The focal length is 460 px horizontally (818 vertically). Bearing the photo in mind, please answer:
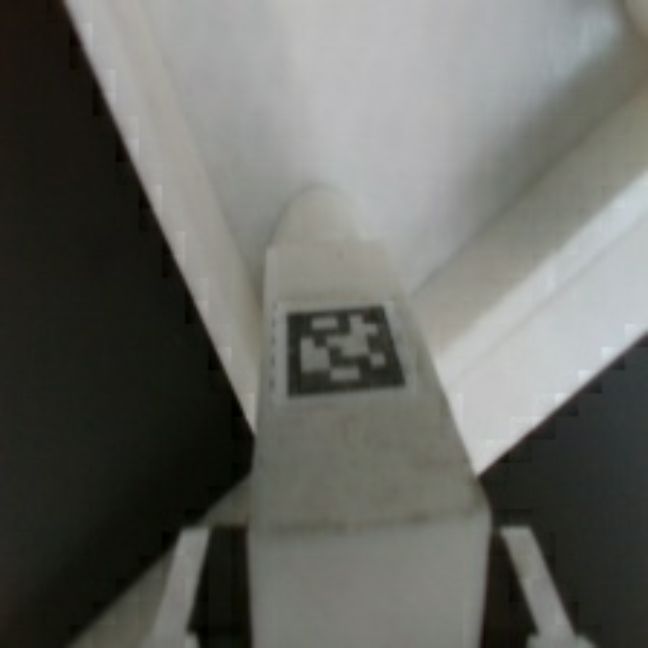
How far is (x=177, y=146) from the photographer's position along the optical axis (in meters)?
0.119

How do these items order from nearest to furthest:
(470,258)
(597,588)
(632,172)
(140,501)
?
(632,172)
(470,258)
(140,501)
(597,588)

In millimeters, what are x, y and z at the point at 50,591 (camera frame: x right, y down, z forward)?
(-104, 58, 172)

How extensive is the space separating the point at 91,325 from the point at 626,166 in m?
0.161

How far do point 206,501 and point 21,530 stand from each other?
0.066m

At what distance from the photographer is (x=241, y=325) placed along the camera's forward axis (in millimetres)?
123

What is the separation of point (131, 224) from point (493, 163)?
112 mm

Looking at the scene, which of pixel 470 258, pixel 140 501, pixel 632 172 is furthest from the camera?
pixel 140 501

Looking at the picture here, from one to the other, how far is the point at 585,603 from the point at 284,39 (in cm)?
17.7

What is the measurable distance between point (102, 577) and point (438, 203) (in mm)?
143

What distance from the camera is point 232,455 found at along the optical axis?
0.163 metres

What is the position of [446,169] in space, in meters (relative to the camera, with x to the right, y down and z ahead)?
(0.037, -0.026, 0.141)

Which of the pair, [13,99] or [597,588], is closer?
[13,99]

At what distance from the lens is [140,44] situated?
11.4 cm

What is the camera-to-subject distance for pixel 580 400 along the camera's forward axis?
0.550ft

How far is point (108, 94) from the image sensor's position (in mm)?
103

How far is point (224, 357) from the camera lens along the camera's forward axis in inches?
4.74

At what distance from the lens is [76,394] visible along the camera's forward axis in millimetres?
153

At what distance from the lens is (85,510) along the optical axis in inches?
6.47

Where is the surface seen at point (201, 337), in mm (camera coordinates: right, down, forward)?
(-42, 3, 151)

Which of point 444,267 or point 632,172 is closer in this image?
point 632,172

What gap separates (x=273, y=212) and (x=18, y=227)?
0.076 meters
